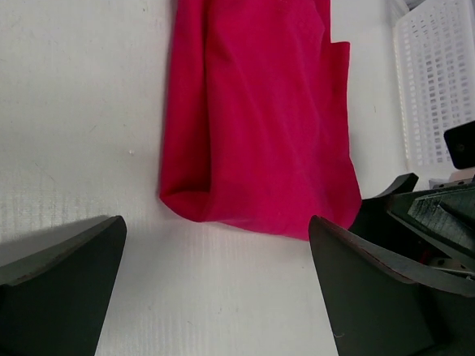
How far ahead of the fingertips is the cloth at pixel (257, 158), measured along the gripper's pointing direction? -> 48 millimetres.
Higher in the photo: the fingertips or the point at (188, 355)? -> The fingertips.
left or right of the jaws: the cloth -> Right.
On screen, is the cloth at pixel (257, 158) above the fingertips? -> Yes.
